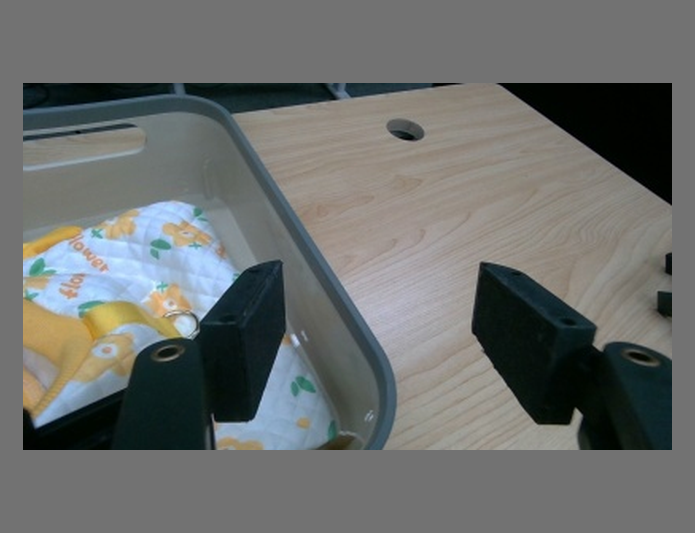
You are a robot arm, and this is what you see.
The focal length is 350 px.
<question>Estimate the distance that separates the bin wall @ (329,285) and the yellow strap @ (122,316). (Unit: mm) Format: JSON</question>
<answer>{"estimate_mm": 104}</answer>
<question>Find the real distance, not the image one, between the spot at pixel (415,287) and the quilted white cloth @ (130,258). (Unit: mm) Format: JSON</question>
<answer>{"estimate_mm": 209}</answer>
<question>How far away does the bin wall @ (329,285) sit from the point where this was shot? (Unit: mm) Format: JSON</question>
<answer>{"estimate_mm": 173}</answer>
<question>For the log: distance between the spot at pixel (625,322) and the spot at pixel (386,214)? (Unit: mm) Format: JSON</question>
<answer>{"estimate_mm": 234}</answer>
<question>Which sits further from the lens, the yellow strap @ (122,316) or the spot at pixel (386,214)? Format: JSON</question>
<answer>{"estimate": "spot at pixel (386,214)"}</answer>
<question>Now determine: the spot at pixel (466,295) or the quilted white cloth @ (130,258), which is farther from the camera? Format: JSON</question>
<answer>{"estimate": "spot at pixel (466,295)"}</answer>
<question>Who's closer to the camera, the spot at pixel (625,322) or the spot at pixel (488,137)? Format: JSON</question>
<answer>{"estimate": "spot at pixel (625,322)"}</answer>
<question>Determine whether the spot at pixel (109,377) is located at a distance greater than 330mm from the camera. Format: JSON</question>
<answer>{"estimate": false}</answer>
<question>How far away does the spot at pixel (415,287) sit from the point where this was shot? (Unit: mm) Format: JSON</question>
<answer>{"estimate_mm": 289}</answer>
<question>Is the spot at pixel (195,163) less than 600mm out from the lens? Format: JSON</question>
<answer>{"estimate": true}</answer>
